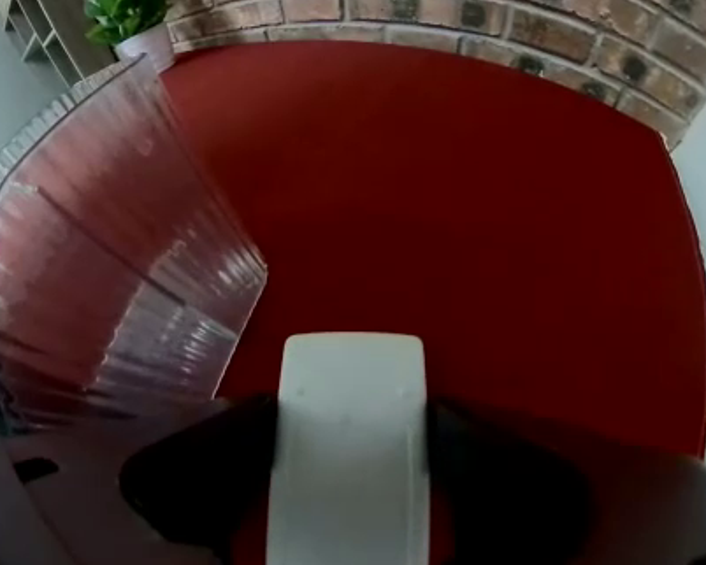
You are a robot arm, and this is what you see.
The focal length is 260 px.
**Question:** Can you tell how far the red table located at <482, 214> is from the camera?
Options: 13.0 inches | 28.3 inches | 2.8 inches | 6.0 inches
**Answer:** 6.0 inches

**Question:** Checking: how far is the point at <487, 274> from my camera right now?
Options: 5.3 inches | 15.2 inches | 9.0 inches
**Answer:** 5.3 inches

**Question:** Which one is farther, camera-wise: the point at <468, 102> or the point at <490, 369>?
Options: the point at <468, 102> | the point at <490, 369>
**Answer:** the point at <468, 102>

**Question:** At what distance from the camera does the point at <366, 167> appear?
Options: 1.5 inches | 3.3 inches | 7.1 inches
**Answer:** 7.1 inches

